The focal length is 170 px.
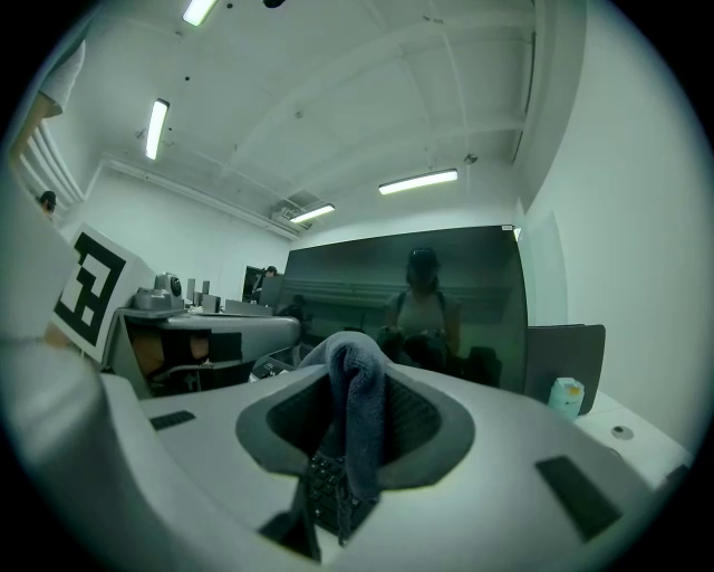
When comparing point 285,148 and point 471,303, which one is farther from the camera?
point 285,148

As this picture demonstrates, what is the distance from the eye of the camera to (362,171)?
9.662 ft

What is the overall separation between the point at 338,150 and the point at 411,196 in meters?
1.575

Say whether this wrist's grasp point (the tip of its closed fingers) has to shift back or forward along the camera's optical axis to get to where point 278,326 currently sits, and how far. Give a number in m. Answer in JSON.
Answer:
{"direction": "forward", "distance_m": 0.026}

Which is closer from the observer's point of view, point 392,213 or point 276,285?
point 276,285

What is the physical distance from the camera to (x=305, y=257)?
0.494 metres

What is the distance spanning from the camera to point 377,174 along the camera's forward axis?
9.811 feet

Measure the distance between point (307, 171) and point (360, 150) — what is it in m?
1.176

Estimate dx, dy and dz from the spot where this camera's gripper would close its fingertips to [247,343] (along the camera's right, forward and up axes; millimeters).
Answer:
(-73, 1, 8)

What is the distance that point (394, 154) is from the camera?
2459 mm

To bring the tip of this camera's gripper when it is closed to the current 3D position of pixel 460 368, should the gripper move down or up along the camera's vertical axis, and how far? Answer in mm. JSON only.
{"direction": "down", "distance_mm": 98}

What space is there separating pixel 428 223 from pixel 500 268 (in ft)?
9.430

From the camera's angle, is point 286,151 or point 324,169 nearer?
point 286,151

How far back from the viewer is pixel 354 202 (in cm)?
363.1

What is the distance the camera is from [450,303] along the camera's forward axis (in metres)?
0.289

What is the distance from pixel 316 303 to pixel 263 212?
4.394 m

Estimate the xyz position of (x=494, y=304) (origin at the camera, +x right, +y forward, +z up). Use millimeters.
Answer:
(247, 249, -39)

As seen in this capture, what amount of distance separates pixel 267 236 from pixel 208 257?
5.108 ft

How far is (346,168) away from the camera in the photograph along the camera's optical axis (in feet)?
9.202

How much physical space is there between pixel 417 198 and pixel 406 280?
3.204 metres

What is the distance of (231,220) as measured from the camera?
3200 mm

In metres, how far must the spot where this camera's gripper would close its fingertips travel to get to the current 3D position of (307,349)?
0.346

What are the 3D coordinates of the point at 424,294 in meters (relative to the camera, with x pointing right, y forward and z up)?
(0.134, 0.316, -0.023)

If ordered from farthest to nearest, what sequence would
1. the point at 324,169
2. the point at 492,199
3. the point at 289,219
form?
the point at 289,219 > the point at 324,169 > the point at 492,199

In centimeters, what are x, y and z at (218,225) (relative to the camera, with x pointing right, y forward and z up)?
(-300.0, 295.9, 124.6)

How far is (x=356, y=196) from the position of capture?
11.878 ft

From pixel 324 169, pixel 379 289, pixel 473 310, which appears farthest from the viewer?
pixel 324 169
